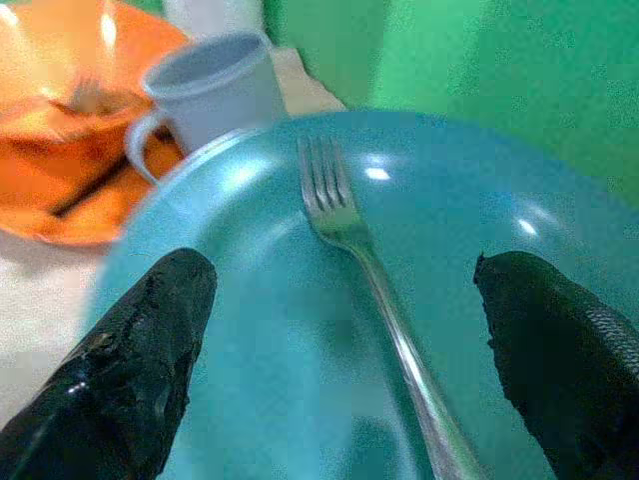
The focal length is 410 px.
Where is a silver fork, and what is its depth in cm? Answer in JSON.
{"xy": [337, 224], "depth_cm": 19.0}
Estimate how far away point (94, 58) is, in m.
0.34
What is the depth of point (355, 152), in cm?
20.3
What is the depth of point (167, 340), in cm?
7.3
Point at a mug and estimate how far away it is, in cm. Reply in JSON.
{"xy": [216, 87], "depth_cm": 21.7}
